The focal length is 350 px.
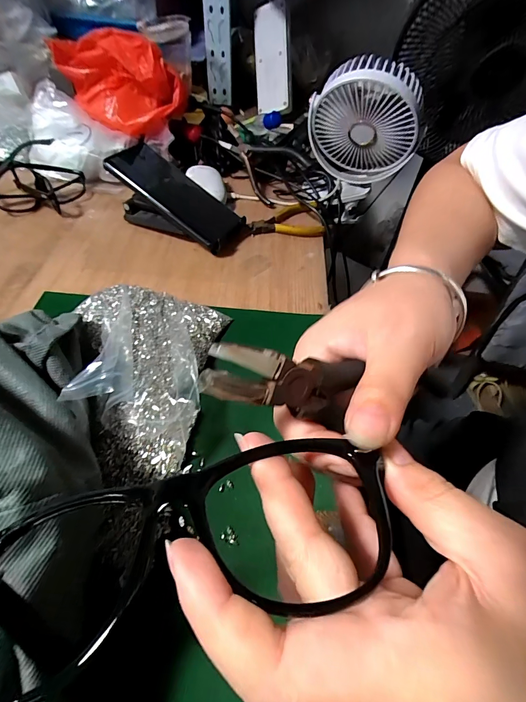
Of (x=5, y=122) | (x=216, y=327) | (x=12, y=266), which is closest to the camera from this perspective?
(x=216, y=327)

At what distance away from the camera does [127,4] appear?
663 millimetres

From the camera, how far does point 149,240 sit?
1.453 ft

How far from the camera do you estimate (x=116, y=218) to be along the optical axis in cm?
47.5

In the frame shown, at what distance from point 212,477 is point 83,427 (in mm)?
158

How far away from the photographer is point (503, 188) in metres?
0.231

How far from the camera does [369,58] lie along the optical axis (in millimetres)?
425

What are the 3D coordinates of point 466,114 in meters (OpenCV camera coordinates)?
(0.430, -0.499, 0.734)

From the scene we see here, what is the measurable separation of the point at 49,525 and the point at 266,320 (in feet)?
0.830

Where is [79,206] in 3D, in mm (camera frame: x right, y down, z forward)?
(-257, -203, 488)

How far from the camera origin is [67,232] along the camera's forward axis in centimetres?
44.8

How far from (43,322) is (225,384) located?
196 mm

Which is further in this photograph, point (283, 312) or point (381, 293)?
point (283, 312)

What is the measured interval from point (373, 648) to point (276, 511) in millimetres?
44

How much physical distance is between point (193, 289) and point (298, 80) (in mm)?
674

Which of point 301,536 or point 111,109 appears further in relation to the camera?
point 111,109

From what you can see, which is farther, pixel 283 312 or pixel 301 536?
pixel 283 312

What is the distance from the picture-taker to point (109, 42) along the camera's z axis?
1.470 ft

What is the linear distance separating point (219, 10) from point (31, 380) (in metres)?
0.722

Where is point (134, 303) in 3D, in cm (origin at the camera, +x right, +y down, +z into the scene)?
(-11.8, -4.3, 32.0)

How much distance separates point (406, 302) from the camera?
149 mm

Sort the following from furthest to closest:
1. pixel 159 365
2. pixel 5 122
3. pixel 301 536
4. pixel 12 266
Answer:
pixel 5 122 → pixel 12 266 → pixel 159 365 → pixel 301 536

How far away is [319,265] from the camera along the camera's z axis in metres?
0.433
